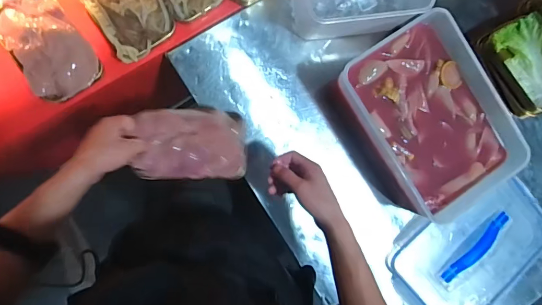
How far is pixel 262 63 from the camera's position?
0.711m

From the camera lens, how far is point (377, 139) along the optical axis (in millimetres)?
614

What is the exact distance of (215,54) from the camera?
2.254 ft

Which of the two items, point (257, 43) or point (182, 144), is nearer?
point (182, 144)

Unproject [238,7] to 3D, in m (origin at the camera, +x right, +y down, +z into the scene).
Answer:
(-0.061, -0.269, 0.695)

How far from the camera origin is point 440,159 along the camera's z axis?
673mm

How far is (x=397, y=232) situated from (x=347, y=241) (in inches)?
11.50

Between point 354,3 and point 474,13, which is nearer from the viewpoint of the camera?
point 354,3

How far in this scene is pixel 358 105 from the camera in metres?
0.607

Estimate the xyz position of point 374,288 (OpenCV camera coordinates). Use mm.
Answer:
(141, 185, 514)

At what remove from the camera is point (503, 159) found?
2.248 ft

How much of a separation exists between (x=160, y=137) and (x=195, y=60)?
169 mm

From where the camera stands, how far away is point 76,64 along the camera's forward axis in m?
0.603

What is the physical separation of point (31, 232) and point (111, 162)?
0.464ft

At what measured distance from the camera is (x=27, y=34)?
59.6 centimetres

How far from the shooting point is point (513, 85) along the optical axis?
0.727 metres

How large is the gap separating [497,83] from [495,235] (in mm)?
306

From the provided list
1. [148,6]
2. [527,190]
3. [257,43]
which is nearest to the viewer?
[148,6]

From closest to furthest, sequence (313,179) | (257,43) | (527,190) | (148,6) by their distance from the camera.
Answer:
(313,179) → (148,6) → (257,43) → (527,190)

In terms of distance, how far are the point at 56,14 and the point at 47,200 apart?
336 mm

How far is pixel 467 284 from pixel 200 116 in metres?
0.618

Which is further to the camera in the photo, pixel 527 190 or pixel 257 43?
pixel 527 190

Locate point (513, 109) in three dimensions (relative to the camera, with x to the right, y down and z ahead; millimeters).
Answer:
(480, -86, 752)
